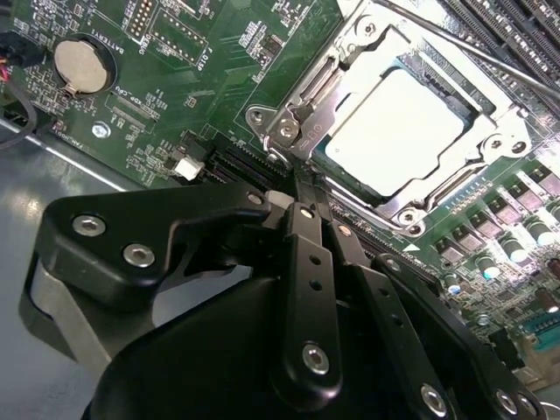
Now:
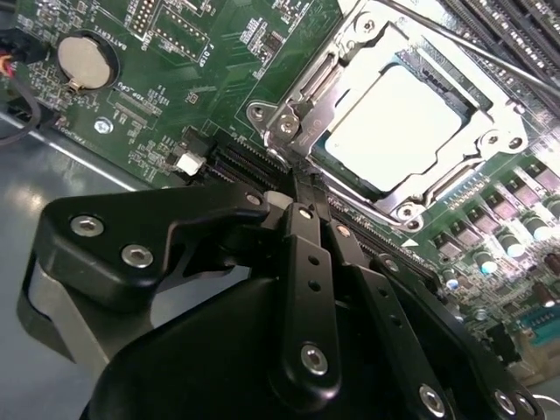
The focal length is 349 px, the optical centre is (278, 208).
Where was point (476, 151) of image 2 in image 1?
[479, 156]
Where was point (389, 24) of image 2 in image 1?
[391, 28]
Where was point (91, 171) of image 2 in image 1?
[88, 175]
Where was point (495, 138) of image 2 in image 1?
[498, 142]
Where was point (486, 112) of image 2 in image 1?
[489, 116]
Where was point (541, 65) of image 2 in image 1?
[545, 68]
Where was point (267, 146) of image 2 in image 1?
[266, 150]
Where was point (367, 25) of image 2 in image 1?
[368, 29]
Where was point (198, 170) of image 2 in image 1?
[196, 174]
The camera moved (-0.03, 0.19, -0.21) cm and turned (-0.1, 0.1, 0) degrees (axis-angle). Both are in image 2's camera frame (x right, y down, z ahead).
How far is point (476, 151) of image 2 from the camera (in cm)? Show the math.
Same point in image 1: (479, 156)
Lens distortion: small
Corrected for the turn = (479, 156) rotated by (0.1, -0.1, 0) degrees = (478, 155)
Parallax in y = 155 − 151 = 4 px, too small to triangulate
Depth by eye ≈ 14.6 cm
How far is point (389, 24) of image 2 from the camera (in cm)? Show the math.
Same point in image 1: (391, 28)
Lens distortion: small
Corrected for the turn = (391, 28) rotated by (0.1, -0.1, 0) degrees = (390, 27)
Parallax in y = 27 − 24 = 3 px, too small to triangulate
Depth by eye ≈ 11.9 cm
